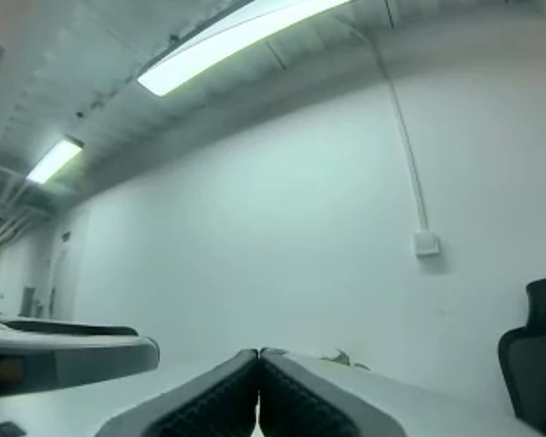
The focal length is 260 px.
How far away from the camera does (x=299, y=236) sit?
1254mm

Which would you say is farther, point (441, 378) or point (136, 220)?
point (136, 220)

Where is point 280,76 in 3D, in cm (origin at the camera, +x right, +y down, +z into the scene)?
(5.2, -96.6, 166.8)

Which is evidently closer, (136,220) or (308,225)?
(308,225)

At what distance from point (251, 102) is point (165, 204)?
96.3 cm

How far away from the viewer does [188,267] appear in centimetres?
156.5

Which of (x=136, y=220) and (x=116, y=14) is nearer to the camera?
(x=116, y=14)

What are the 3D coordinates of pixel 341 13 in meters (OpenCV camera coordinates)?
(0.406, -1.188, 1.284)

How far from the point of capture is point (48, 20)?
3.494 feet

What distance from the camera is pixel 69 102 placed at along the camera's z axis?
178.3cm

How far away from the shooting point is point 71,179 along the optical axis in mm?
2953

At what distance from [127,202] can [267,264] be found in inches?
63.05

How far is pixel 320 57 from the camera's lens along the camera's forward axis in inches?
60.59

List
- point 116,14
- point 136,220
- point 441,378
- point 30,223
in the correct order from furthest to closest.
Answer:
point 30,223
point 136,220
point 116,14
point 441,378

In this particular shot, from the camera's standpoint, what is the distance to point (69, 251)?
2.64m

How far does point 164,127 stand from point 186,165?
0.68 metres

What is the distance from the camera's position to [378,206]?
1.10 meters

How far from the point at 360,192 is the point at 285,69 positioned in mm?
1079

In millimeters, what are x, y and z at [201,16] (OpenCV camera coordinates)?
(-403, -1151, 1257)

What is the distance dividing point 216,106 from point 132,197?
109.1cm

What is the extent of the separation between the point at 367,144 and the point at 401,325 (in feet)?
2.66

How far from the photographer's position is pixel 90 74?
1553mm

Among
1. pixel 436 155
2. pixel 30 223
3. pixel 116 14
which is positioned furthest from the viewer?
pixel 30 223
